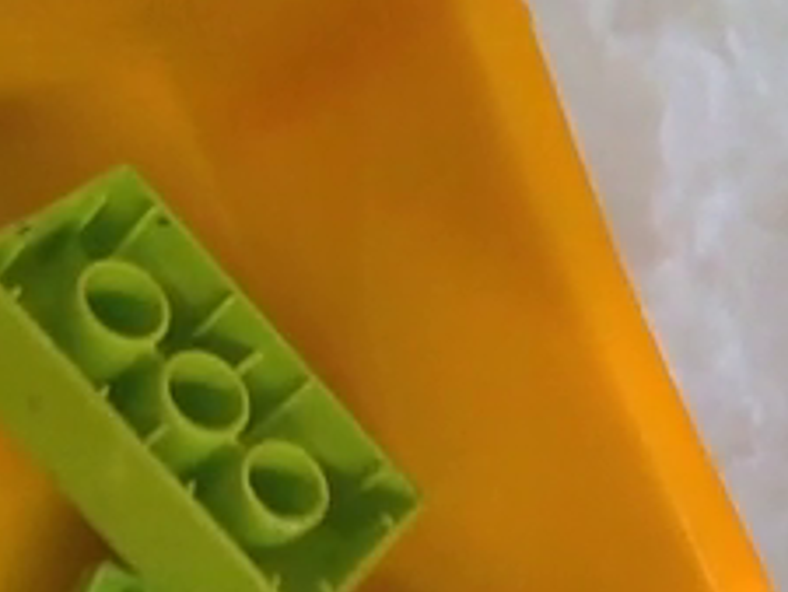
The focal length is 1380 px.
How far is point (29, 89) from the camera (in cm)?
20.3
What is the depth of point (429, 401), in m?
0.199
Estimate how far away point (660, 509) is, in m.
0.171
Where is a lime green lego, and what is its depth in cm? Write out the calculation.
Location: (89, 324)
Opposite edges: (73, 501), (270, 327)
Apparent span = sqrt((270 - 73)**2 + (501 - 327)**2) = 263 px
Physical span ~ 3.6 cm
Depth = focal length * physical span / apparent span = 1380 * 3.6 / 263 = 18.9 cm
